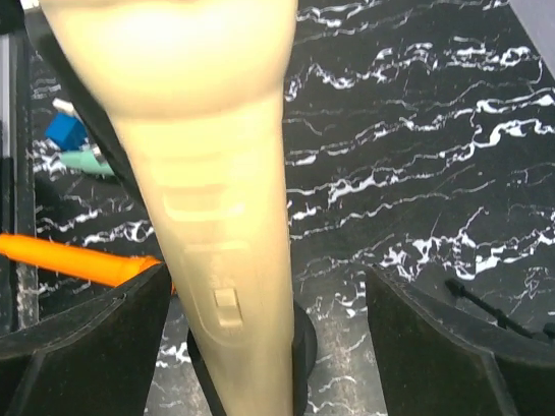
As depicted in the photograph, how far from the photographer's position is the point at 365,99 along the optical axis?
53.8 cm

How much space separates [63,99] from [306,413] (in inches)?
21.12

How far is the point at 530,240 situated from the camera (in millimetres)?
453

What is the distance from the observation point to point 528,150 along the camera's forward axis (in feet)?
1.619

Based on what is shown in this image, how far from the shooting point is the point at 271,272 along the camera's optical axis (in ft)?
0.345

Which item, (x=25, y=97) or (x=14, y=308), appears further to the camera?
(x=25, y=97)

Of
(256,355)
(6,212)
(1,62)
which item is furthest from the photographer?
(1,62)

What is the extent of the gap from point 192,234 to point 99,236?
45.3 cm

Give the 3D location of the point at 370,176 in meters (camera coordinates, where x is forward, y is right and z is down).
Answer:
(0.497, 0.114, -0.039)

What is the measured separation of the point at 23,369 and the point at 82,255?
435 millimetres

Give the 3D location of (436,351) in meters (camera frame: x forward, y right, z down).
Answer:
(0.085, 0.034, 0.031)

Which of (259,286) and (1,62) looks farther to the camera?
(1,62)

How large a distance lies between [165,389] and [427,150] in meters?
0.419

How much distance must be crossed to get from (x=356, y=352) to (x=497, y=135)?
32.0 cm

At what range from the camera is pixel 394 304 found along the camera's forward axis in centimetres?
11.3

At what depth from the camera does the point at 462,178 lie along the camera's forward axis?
487 millimetres

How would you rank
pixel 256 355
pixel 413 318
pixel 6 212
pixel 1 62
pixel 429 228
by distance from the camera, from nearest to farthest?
1. pixel 413 318
2. pixel 256 355
3. pixel 429 228
4. pixel 6 212
5. pixel 1 62

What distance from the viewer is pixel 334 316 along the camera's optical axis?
0.440 meters

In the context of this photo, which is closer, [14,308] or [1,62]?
[14,308]

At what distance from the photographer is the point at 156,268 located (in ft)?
0.442

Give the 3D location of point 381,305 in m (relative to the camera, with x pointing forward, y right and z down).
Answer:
(0.126, 0.033, 0.031)

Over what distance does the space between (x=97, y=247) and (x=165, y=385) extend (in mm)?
190

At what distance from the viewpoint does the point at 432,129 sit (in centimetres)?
51.4
